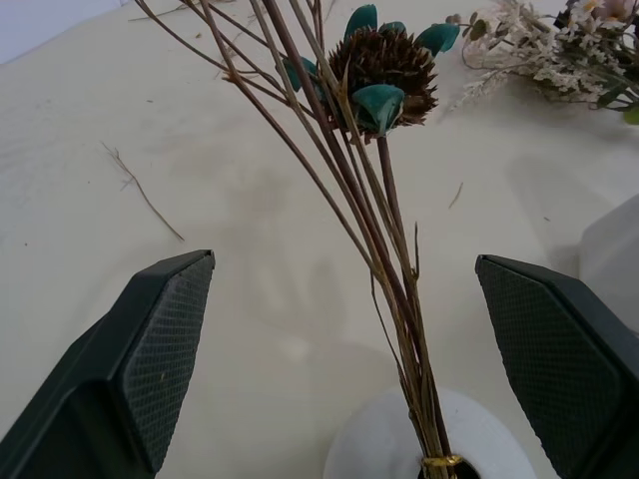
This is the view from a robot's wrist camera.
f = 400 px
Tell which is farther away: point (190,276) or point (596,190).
Point (596,190)
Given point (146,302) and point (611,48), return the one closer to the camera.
Point (146,302)
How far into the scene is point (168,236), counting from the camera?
About 10.7 inches
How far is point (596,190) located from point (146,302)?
About 12.4 inches
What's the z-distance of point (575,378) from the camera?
About 2.6 inches
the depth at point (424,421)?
About 4.1 inches
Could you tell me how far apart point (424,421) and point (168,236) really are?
About 8.7 inches
